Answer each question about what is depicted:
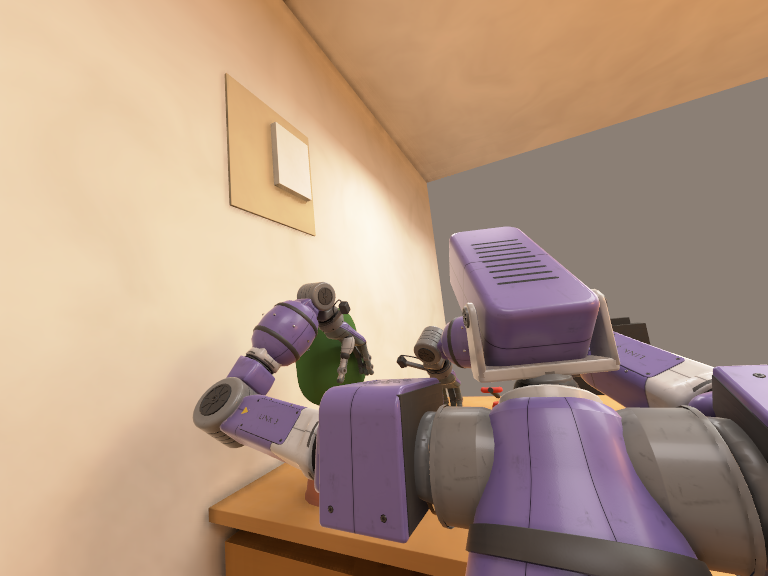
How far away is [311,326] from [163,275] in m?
0.473

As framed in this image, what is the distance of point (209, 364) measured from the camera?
2.913ft

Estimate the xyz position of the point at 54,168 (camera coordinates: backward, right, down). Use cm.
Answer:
(-65.0, -69.4, -25.2)

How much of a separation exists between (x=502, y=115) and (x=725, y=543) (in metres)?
2.918

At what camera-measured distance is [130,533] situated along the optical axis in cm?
66.9

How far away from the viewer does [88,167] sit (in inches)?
27.70

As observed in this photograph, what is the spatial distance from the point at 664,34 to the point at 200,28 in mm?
2644

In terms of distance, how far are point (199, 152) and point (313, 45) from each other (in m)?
1.204

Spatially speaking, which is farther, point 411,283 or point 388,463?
point 411,283

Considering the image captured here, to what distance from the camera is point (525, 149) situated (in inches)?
121.95

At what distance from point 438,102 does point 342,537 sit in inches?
101.94

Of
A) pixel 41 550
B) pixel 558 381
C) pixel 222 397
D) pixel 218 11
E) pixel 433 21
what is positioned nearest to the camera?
pixel 558 381

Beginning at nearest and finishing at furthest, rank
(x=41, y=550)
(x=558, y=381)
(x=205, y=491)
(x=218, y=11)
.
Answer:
(x=558, y=381), (x=41, y=550), (x=205, y=491), (x=218, y=11)

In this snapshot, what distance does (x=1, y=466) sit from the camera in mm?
528

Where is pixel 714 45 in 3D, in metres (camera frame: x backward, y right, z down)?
(-2.067, 2.211, -1.623)

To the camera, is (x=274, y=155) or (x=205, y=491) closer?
(x=205, y=491)

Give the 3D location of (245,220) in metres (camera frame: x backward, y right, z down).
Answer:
(-1.089, -0.488, -0.238)

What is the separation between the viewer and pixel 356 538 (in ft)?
2.079

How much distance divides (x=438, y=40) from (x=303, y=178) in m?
1.264

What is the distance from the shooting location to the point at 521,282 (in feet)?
1.197

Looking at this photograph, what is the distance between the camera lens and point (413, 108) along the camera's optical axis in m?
2.353

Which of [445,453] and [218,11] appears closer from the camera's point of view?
[445,453]

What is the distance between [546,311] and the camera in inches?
12.51
